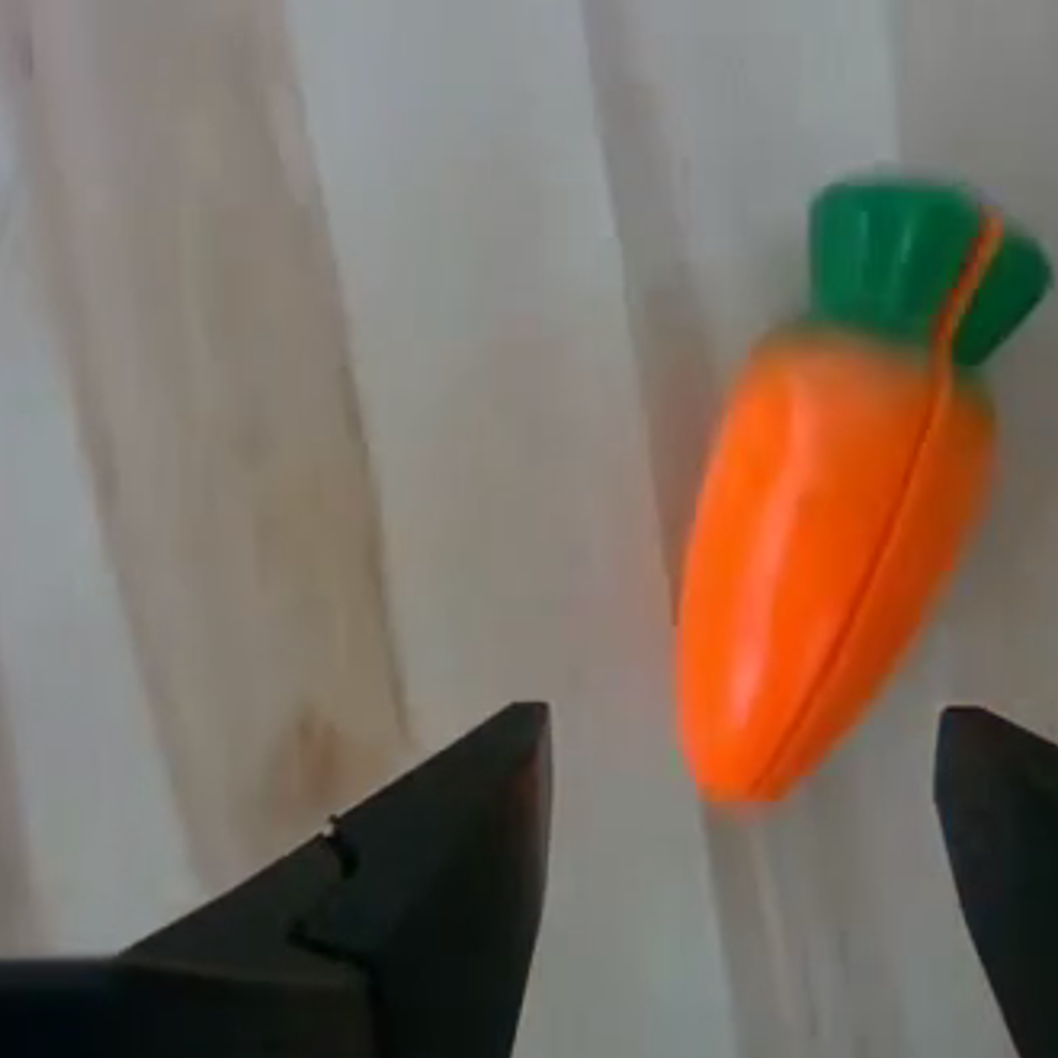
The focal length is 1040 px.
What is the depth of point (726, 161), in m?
0.180
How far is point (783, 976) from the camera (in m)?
0.202
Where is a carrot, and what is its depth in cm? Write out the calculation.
Pixel: (841, 511)
Endpoints: (753, 806), (935, 184)
Span in the image = sqrt((935 - 753)^2 + (806 - 184)^2) = 648 px
True span ≈ 8.6 cm
Depth = focal length * true span / span in the image = 1040 * 8.6 / 648 = 13.8 cm
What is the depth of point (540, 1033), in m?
0.198
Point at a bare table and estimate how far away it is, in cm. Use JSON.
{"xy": [100, 463], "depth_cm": 17.6}
